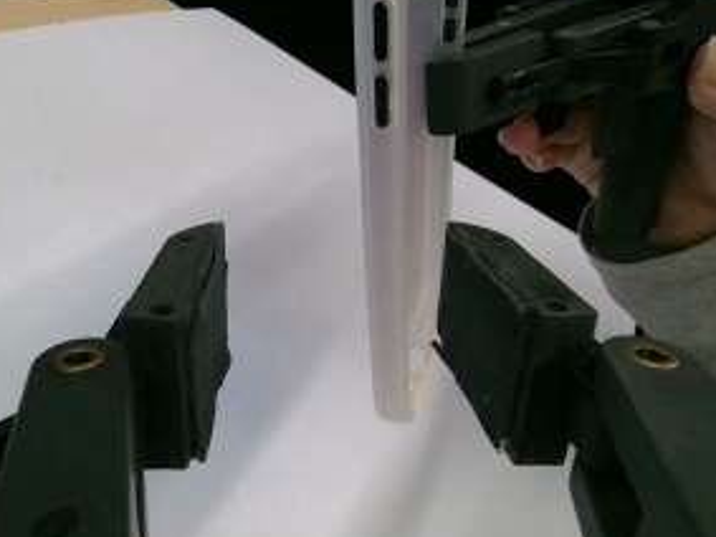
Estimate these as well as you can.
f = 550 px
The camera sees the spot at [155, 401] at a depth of 7.7 cm.
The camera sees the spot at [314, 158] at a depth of 43.5 cm.
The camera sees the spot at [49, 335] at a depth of 23.1 cm.
